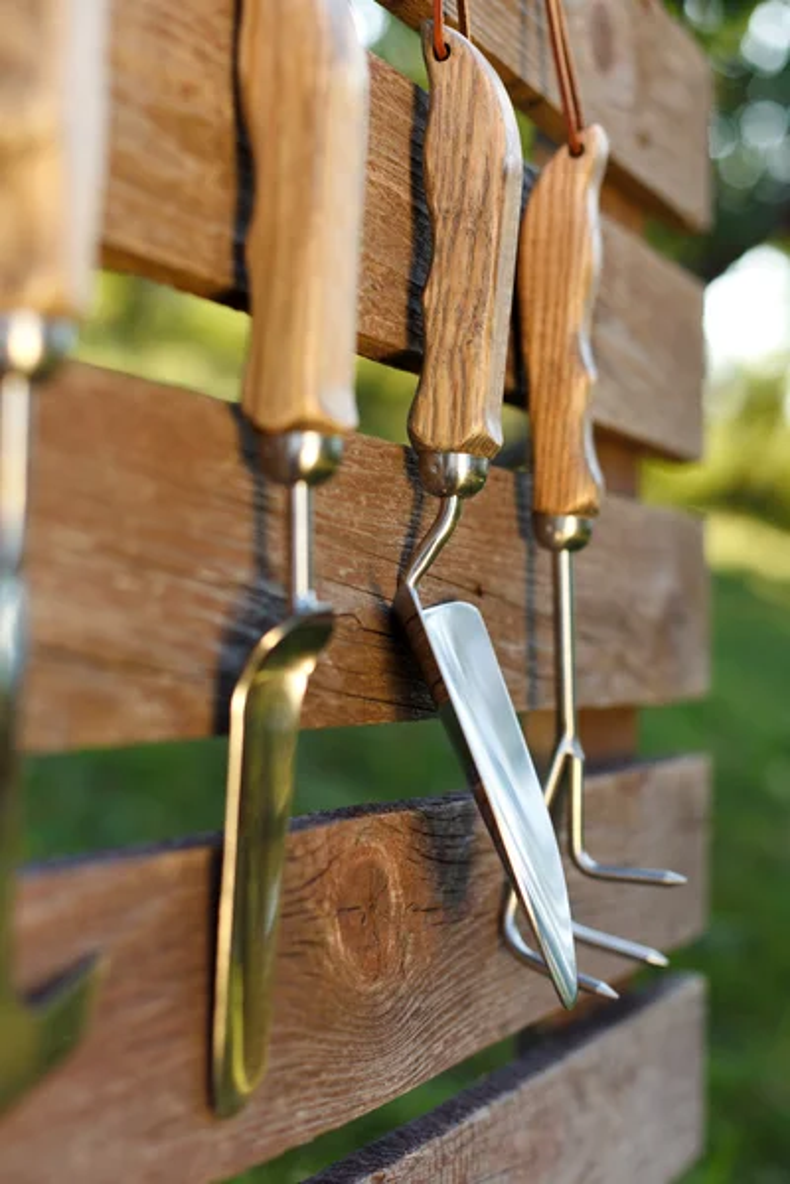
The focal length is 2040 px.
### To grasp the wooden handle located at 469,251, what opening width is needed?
2.5 cm wide.

